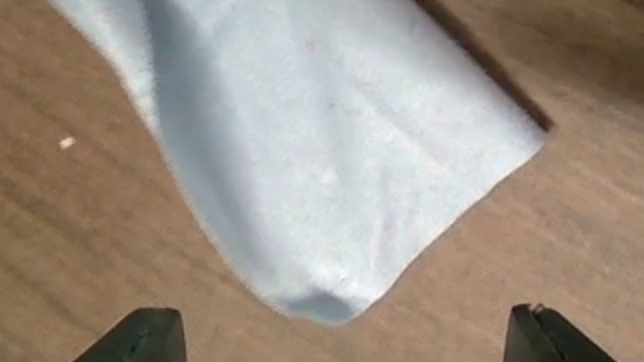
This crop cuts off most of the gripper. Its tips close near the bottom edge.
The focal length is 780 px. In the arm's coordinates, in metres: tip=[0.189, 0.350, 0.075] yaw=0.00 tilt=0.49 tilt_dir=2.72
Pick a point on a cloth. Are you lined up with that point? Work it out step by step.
Cloth: pixel (329, 131)
Going straight down, the gripper lands at: (478, 190)
Offset right in the image ≈ -0.031 m
Offset up in the image ≈ 0.007 m
Image right, in the arm's axes = (cos(yaw), sin(yaw)) = (cos(0.00), sin(0.00)) = (1.000, 0.000)
Image up, in the arm's axes = (-sin(yaw), cos(yaw)) = (0.000, 1.000)
Move = offset right · image right + offset up · image up = -0.031 · (1.000, 0.000) + 0.007 · (0.000, 1.000) = (-0.031, 0.007) m
Goal = tip + move = (0.189, 0.350) + (-0.031, 0.007) = (0.158, 0.357) m
Length of the move = √((-0.031)² + 0.007²) = 0.032 m
Lined up (within 0.02 m)? 0.032 ≥ 0.02, so no
